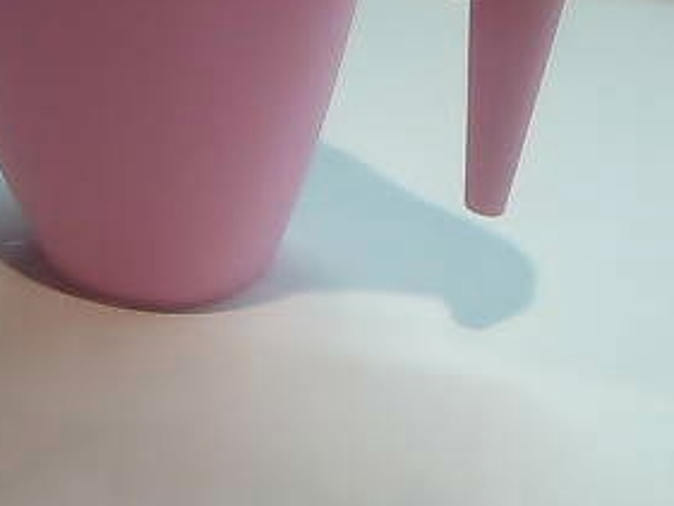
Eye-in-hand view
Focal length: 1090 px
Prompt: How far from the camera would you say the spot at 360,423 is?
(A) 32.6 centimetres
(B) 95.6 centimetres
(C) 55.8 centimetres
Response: (A) 32.6 centimetres

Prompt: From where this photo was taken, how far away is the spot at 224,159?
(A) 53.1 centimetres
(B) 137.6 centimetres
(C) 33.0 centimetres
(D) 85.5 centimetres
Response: (C) 33.0 centimetres

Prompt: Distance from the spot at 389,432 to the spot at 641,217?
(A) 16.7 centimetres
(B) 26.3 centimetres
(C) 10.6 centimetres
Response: (A) 16.7 centimetres

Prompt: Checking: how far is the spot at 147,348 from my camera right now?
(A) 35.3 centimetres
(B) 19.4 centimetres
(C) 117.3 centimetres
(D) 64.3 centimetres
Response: (A) 35.3 centimetres

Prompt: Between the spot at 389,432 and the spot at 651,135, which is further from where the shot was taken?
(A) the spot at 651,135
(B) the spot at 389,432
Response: (A) the spot at 651,135

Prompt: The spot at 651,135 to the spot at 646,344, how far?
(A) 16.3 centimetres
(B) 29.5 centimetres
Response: (A) 16.3 centimetres

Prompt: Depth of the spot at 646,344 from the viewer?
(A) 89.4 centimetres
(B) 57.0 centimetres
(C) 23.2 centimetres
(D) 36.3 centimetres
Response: (D) 36.3 centimetres

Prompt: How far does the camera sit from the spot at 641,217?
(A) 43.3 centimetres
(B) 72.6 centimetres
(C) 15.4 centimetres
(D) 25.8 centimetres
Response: (A) 43.3 centimetres

